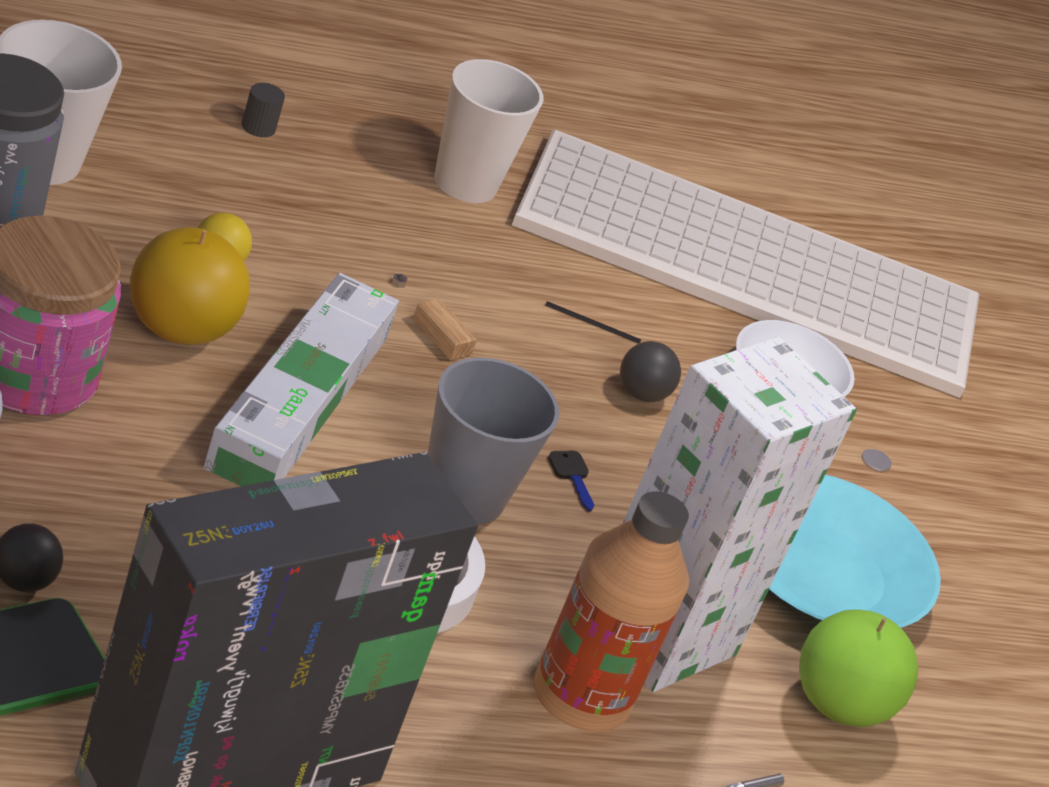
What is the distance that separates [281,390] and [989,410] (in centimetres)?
57.3

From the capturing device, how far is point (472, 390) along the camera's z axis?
5.403ft

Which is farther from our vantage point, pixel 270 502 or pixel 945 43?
pixel 945 43

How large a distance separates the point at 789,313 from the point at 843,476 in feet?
0.530

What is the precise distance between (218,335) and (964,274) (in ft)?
2.177

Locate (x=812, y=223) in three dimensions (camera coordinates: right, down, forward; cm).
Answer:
(22.9, -13.5, 203.0)

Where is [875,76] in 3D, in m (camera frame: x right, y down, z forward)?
(0.308, -0.278, 2.240)

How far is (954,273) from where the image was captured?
6.677 feet

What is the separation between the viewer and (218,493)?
1.289m

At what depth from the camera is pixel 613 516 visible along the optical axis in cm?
168.9

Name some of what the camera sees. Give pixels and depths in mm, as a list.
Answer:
- jar [54,313]: 1546 mm

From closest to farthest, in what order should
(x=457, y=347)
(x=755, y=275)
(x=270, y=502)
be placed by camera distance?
(x=270, y=502) → (x=457, y=347) → (x=755, y=275)

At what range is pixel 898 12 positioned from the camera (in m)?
2.343

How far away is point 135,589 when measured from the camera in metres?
1.295

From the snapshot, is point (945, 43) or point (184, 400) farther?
point (945, 43)

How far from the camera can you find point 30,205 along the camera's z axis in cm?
166.7

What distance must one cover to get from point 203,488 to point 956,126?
0.895 m

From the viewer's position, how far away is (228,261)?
1664 mm
